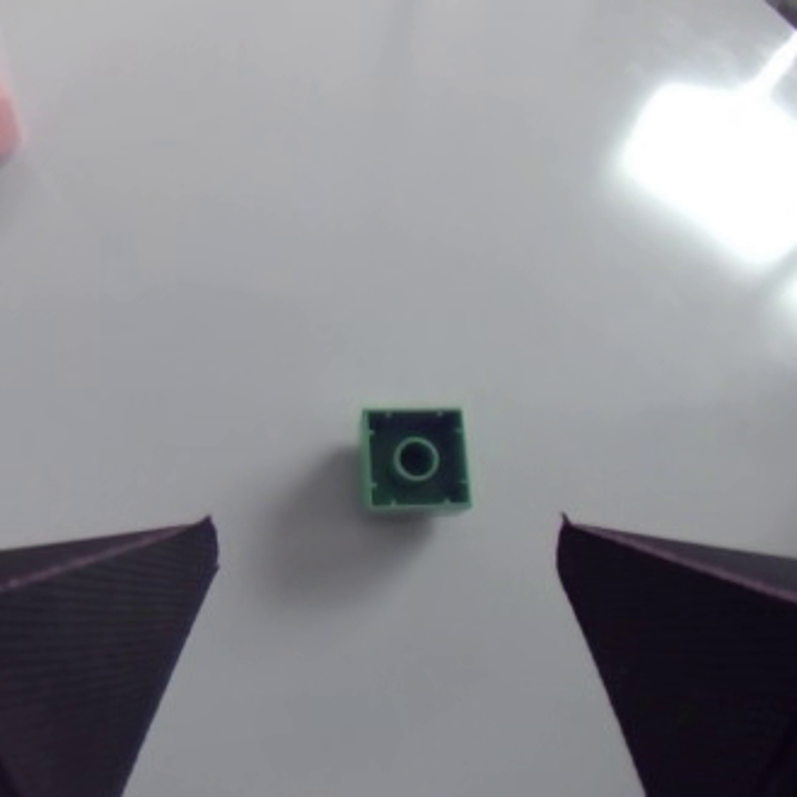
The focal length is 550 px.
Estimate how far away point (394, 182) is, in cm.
22.7
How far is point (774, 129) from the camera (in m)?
0.31
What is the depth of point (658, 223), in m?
0.24
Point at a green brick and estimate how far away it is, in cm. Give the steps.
Pixel: (416, 481)
Edge pixels: (361, 460), (467, 460)
Size in pixels = 467 - 361 = 106 px
True size: about 3.3 cm
Depth = focal length * true size / size in pixels = 550 * 3.3 / 106 = 17.1 cm
